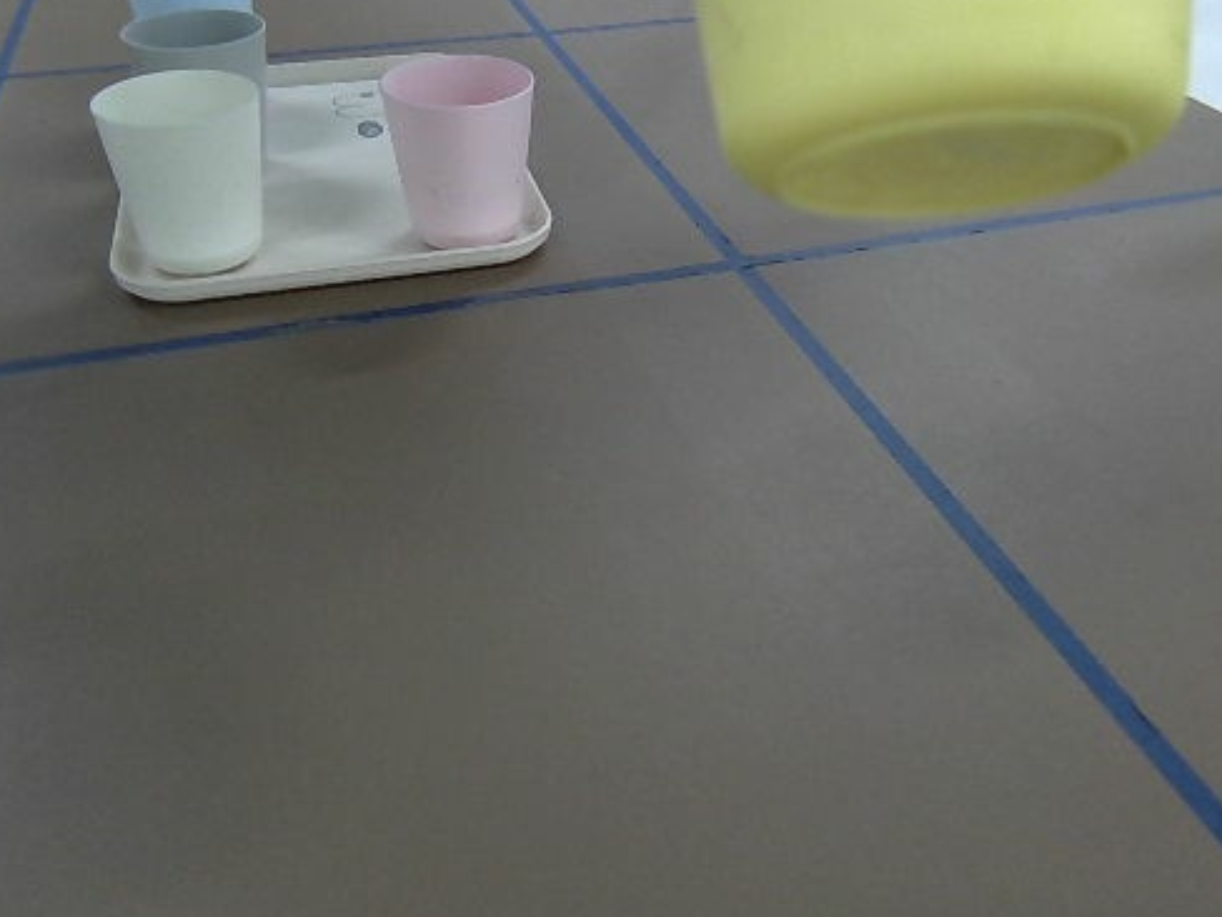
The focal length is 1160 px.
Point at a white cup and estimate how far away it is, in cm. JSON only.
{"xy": [176, 131], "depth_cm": 52.1}
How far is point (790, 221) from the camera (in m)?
0.64
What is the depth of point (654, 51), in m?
0.88
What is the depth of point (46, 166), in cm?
68.9
